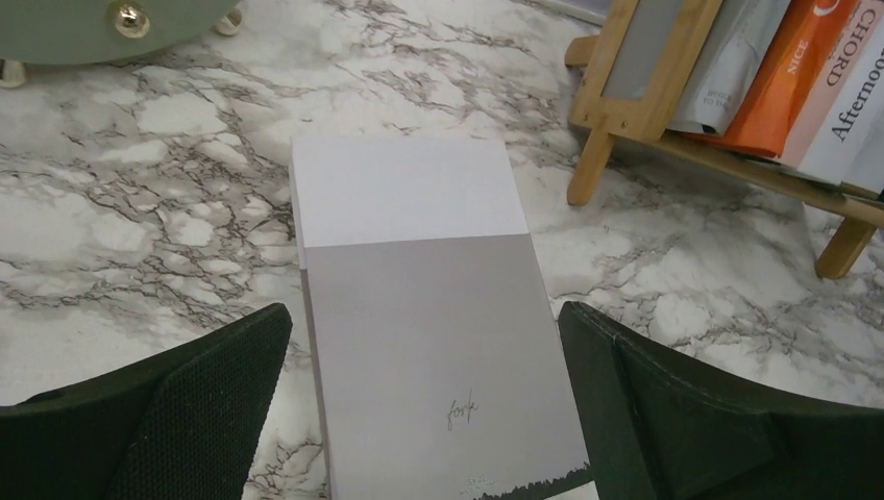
Operator: left or right to line up w/ the pink book at 857,30?
a: right b: left
Robot: a: right
Operator: Give me the fingertip distance to the grey book at 449,410.
a: 16.3 cm b: 35.7 cm
Robot: a: 16.3 cm
Operator: Would the hand remain short of the pink book at 857,30 following a 15 cm forward move along its axis?
a: Yes b: No
Robot: a: Yes
